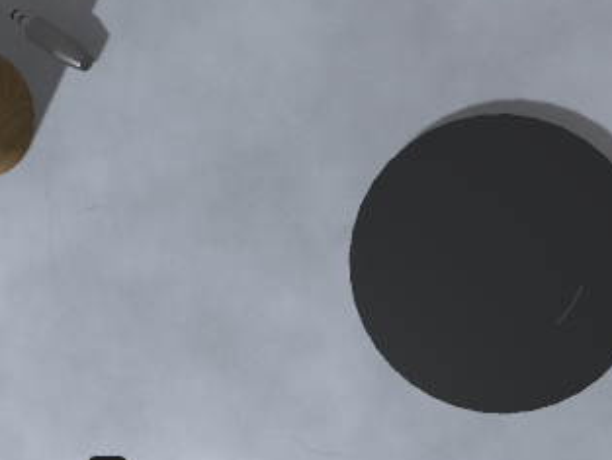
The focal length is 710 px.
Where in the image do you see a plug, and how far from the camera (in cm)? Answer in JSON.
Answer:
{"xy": [53, 40], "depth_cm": 26.8}

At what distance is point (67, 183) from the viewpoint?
0.926ft

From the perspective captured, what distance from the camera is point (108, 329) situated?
0.28 meters

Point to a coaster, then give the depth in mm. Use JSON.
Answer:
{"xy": [501, 263], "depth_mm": 222}

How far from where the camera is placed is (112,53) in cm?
27.1

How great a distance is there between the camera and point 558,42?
215 mm

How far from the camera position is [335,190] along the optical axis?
245mm

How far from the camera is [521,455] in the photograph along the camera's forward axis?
0.23 meters
